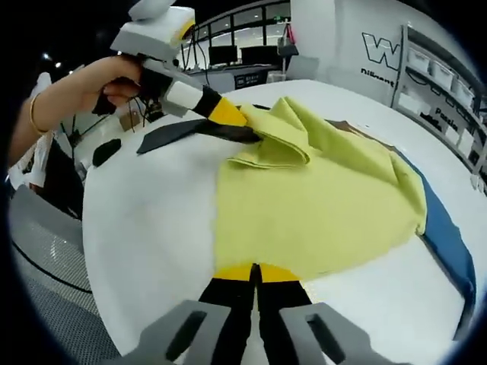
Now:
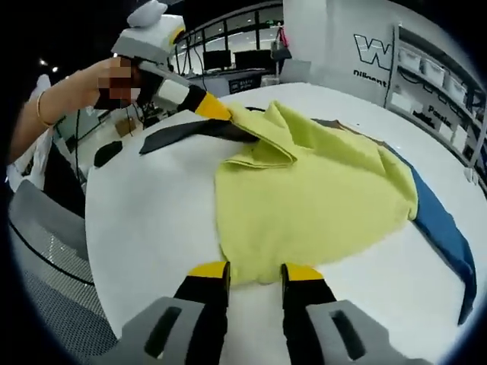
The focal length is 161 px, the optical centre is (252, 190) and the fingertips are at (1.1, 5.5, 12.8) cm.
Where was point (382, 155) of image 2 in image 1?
[394, 163]
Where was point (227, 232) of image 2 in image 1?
[228, 236]
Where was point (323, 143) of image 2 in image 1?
[334, 145]
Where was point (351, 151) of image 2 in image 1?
[363, 156]
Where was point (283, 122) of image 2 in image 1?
[297, 120]
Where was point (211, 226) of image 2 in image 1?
[211, 228]
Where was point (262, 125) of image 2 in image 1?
[275, 124]
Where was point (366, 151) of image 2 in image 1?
[378, 157]
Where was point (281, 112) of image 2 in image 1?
[294, 110]
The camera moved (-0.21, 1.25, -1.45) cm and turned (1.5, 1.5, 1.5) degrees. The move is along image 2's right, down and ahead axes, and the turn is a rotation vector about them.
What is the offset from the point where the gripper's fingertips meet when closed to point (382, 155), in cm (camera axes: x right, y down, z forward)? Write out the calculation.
Same point in image 1: (394, 163)
Lens distortion: too large to triangulate
Depth ≈ 19.0 cm
Right of the camera ≈ 20.7 cm
Down from the camera ≈ -5.6 cm
Offset = (right, down, depth) − fingertips = (20.7, -5.6, 19.0) − (1.1, 5.5, 12.8) = (19.6, -11.1, 6.2) cm
Would the fingertips close on that exact spot? no
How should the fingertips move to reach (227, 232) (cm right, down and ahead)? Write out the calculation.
Same point in image 1: (228, 236)
Lens distortion: small
With the camera's turn undone = (228, 236) rotated by (-1.5, -1.5, -1.5) degrees = (225, 241)
Shift in y = 241 − 232 = 9 px, too small to triangulate
Depth ≈ 14.4 cm
Right of the camera ≈ -2.3 cm
Down from the camera ≈ 3.9 cm
Offset = (right, down, depth) − fingertips = (-2.3, 3.9, 14.4) − (1.1, 5.5, 12.8) = (-3.4, -1.6, 1.6) cm
Would the fingertips close on that exact spot? no
